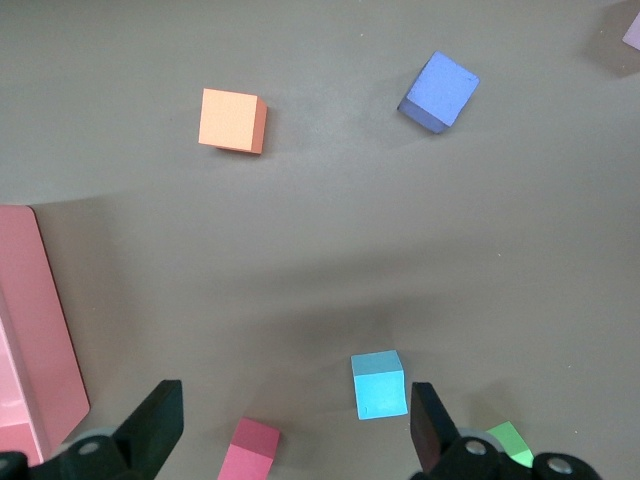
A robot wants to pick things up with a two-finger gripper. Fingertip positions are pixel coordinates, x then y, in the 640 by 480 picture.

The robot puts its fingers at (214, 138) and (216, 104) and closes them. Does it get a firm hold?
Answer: No

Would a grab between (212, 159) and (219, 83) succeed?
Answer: Yes

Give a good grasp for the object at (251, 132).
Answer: [[233, 159], [244, 89]]

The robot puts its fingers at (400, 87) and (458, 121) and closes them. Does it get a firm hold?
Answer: Yes

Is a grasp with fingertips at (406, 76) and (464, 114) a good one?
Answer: Yes

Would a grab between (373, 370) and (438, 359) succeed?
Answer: No

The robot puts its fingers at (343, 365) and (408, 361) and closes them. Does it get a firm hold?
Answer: Yes

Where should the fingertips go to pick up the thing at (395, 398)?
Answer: [[346, 386], [408, 379]]

